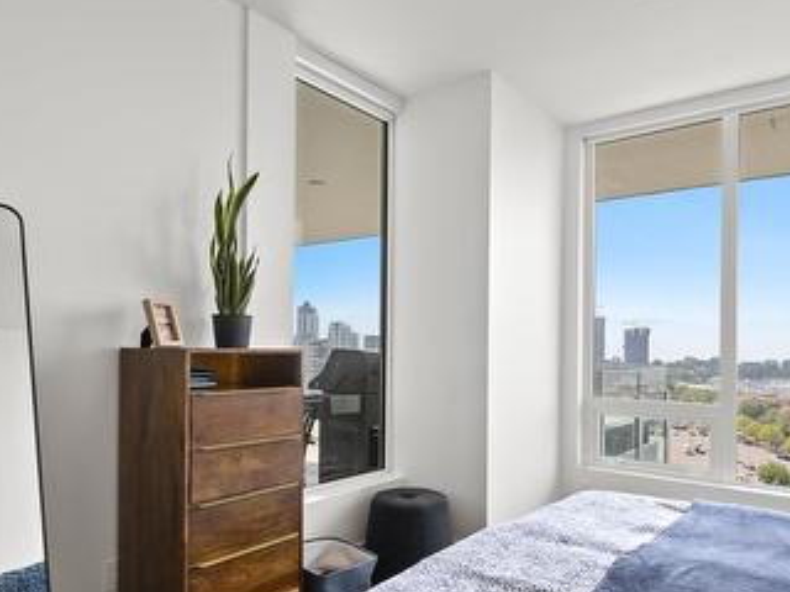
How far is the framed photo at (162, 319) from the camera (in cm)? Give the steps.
Opposite edges: (161, 300), (161, 347)
Actual size ≈ 16.4 cm
Apparent size = 347 − 300 = 47 px
Focal length ≈ 590 px
Distance = focal length × actual size ÷ apparent size = 590 × 16.4 ÷ 47 = 205.9 cm
